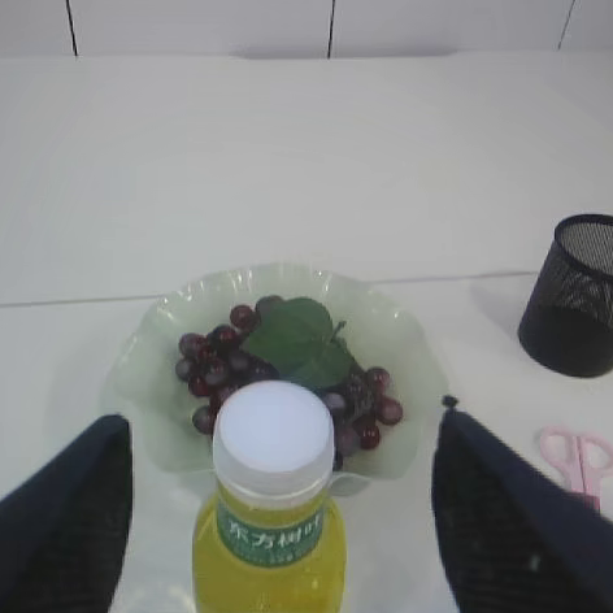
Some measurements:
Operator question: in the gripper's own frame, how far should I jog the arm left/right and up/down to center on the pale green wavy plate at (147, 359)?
In the tool frame, pointing the fingers straight at the pale green wavy plate at (147, 359) calls for a shift of 93 millimetres left and 136 millimetres down.
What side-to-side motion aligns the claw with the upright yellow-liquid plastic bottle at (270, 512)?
Measured left/right from the fingertips, the upright yellow-liquid plastic bottle at (270, 512) sits 3 millimetres left.
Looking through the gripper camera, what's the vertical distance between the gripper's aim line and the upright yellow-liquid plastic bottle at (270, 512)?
In the gripper's frame, the upright yellow-liquid plastic bottle at (270, 512)'s up/down displacement from the approach line is 68 millimetres down.
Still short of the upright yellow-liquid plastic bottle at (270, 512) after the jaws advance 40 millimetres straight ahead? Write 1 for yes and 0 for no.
1
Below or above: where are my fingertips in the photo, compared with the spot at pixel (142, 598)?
In the photo, the fingertips are above the spot at pixel (142, 598).
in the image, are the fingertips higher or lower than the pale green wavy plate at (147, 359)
The fingertips are lower in the image.
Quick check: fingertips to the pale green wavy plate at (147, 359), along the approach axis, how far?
Counting only the direction the gripper points, the pale green wavy plate at (147, 359) is ahead of the jaw tips by 306 millimetres.
